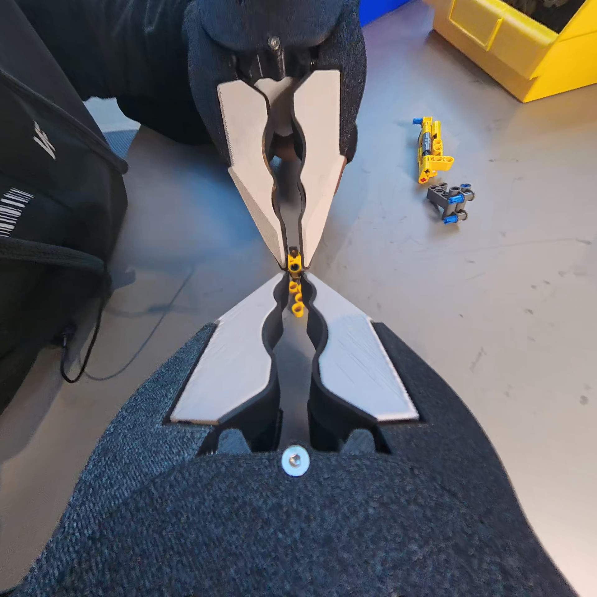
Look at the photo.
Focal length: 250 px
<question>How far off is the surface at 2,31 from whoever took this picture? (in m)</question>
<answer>I'd estimate 0.168 metres.</answer>
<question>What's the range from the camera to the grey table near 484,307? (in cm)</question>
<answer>Looks like 16.8 centimetres.</answer>
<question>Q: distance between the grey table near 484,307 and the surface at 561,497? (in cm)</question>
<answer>roughly 10.3 centimetres</answer>
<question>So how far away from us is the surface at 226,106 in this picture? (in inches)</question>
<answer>The depth is 5.2 inches.</answer>
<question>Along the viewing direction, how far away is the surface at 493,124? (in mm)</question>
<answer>Somewhere near 241 millimetres.</answer>
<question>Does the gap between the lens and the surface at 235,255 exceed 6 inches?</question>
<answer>Yep</answer>
